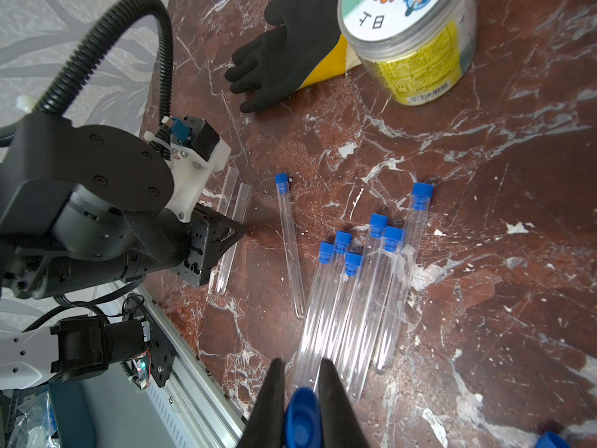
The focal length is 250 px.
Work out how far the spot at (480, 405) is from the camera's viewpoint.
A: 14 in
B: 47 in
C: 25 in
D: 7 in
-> D
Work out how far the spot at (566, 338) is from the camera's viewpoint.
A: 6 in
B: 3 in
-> A
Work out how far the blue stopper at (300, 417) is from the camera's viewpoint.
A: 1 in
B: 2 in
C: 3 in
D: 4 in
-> C
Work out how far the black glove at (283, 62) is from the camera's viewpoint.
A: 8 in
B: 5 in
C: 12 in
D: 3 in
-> C
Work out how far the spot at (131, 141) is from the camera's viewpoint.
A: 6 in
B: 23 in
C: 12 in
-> A
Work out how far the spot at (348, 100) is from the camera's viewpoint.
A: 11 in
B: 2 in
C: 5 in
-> A
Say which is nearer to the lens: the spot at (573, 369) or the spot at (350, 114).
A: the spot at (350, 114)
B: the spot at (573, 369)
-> B
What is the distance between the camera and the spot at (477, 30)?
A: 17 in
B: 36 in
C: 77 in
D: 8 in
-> D
